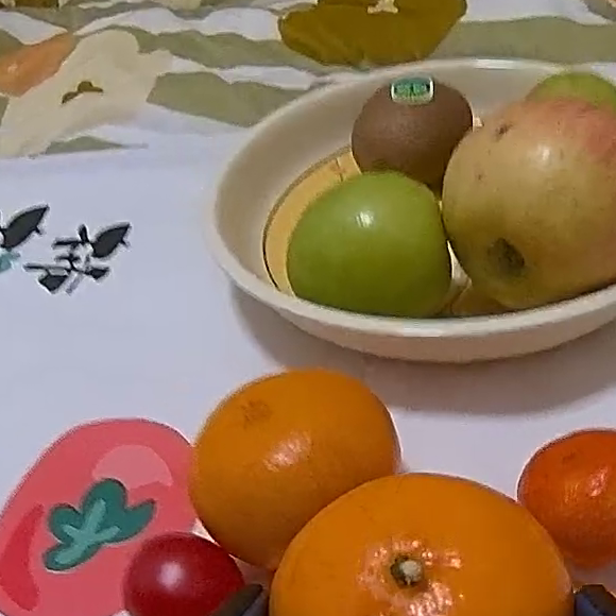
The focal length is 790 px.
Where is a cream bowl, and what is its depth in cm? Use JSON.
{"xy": [300, 139], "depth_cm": 34.4}
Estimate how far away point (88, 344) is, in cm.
29.8
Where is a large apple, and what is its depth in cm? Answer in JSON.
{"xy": [553, 198], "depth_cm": 21.9}
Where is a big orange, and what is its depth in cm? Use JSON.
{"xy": [424, 604], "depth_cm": 12.0}
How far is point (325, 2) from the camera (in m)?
0.965
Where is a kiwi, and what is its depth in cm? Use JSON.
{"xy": [412, 120], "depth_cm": 31.1}
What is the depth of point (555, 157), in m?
0.219
